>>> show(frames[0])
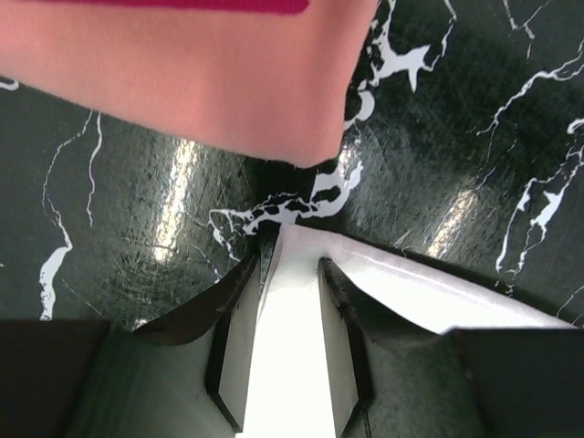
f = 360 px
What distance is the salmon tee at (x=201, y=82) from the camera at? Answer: 3.4 in.
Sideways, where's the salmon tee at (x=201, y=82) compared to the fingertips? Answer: Left: 0.8 in.
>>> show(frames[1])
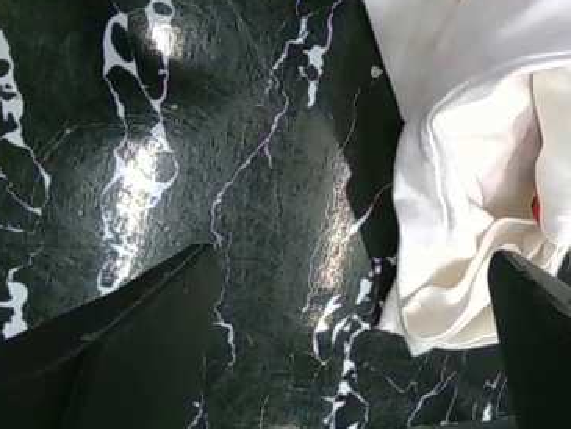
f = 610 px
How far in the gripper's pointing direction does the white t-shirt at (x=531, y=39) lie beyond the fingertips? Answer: 4.1 in.
